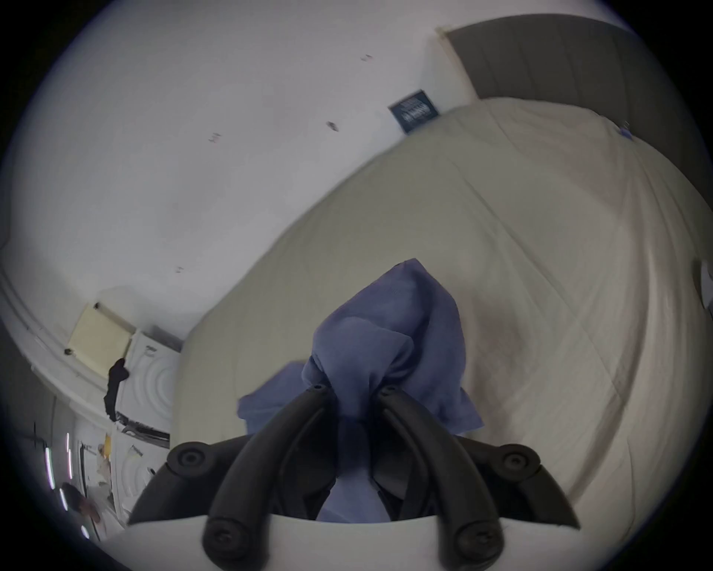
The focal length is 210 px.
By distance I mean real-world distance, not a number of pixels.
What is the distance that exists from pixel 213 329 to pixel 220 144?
75.2cm

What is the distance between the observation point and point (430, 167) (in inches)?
17.05

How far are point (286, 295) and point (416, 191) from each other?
0.39 metres

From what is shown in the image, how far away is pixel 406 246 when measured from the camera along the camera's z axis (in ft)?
1.16

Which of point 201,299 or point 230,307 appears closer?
point 230,307

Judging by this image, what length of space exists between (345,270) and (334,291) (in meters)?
0.05

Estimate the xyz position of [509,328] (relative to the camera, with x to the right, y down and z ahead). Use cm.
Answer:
(17.3, 4.8, 19.6)

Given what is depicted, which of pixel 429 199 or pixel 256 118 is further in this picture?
pixel 256 118

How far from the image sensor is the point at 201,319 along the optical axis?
3.280 ft

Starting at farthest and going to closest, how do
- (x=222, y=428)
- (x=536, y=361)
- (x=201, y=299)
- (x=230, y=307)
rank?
(x=201, y=299), (x=230, y=307), (x=222, y=428), (x=536, y=361)

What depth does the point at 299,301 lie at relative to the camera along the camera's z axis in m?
0.46

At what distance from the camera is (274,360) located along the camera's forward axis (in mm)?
410

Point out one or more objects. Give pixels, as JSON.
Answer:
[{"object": "blue shirt", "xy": [389, 341]}]

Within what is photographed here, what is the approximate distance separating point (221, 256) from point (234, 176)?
390mm

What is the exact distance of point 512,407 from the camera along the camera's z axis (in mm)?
154

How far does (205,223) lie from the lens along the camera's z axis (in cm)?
74.0

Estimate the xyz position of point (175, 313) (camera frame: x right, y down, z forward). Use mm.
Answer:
(-1147, 175, 1005)

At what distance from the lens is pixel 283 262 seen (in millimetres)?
631
